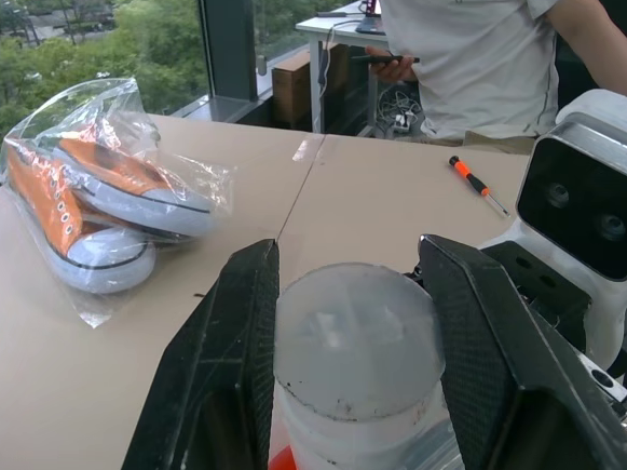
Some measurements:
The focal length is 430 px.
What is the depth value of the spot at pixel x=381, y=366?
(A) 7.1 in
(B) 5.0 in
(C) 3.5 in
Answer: C
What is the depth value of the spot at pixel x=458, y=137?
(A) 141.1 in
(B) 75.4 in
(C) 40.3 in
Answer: C
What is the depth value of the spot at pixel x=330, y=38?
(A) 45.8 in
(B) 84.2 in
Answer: A
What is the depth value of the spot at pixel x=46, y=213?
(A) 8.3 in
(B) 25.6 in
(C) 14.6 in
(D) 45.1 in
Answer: C
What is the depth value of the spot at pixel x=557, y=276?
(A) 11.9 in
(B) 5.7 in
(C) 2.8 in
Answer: B
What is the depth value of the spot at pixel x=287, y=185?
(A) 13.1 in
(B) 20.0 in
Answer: B
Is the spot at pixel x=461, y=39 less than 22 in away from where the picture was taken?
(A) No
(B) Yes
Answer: A
